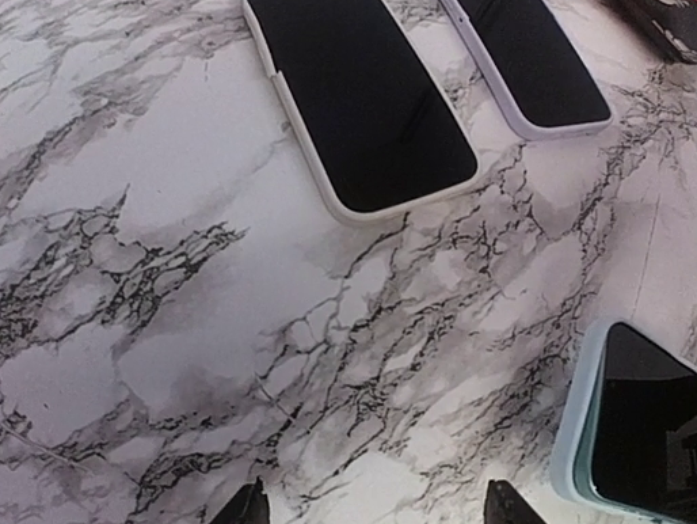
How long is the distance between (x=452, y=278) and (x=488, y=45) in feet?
0.455

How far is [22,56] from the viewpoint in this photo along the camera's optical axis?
0.198 meters

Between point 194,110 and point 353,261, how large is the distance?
104 millimetres

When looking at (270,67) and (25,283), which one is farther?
(270,67)

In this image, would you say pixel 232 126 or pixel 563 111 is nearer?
pixel 232 126

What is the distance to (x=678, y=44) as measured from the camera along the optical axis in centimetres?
28.3

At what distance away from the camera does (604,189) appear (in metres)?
0.227

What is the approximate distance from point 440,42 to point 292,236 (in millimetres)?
147

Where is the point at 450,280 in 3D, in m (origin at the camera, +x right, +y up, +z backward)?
(0.044, -0.008, -0.195)

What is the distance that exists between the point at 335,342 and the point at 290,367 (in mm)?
20

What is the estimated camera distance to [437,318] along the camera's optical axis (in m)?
0.189

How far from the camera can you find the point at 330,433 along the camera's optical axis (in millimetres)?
168

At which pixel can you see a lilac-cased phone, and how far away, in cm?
(517, 41), 23.6 cm

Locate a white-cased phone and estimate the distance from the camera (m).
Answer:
(361, 94), 0.204 m

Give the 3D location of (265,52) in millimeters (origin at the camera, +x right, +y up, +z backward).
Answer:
(-41, 102, -205)

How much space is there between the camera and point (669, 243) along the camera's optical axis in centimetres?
22.4

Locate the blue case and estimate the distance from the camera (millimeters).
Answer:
(578, 407), 142 millimeters

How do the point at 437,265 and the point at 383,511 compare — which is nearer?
the point at 383,511

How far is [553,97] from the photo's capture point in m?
0.226

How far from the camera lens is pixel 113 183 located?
0.185 metres
